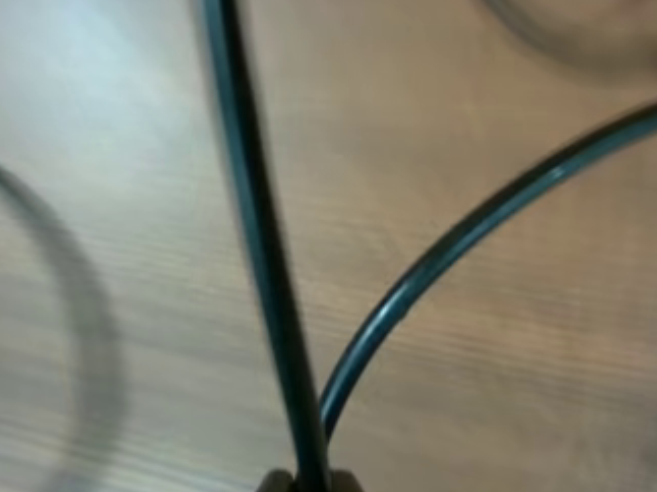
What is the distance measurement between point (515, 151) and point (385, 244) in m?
0.045

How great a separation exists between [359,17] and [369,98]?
0.023m

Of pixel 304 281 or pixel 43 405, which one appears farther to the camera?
pixel 43 405

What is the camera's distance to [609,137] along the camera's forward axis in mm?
175

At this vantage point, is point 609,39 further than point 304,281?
No

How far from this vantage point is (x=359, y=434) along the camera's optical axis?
202 millimetres

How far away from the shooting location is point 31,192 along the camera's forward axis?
0.742 feet

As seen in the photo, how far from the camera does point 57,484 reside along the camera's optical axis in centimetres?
23.5

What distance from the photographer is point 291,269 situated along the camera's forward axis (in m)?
0.203

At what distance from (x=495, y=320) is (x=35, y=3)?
18.0 cm

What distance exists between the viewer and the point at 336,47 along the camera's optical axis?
0.631ft

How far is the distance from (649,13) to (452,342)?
0.101 m

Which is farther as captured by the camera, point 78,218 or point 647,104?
point 78,218

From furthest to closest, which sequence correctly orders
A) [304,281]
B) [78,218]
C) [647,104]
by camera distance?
[78,218], [304,281], [647,104]

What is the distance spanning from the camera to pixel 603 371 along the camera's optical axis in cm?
18.1

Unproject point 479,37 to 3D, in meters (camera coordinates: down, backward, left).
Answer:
(-0.057, -0.182, -0.041)

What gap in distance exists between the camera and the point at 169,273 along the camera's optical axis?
0.214 metres

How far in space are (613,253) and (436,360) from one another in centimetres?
5.7

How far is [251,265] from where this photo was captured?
206mm

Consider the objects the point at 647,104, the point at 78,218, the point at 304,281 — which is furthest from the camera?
the point at 78,218

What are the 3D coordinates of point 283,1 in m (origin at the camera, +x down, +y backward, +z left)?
(-0.072, -0.195, 0.013)

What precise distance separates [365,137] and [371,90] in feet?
0.044

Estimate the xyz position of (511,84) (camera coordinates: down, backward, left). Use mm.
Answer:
(-44, -181, -50)
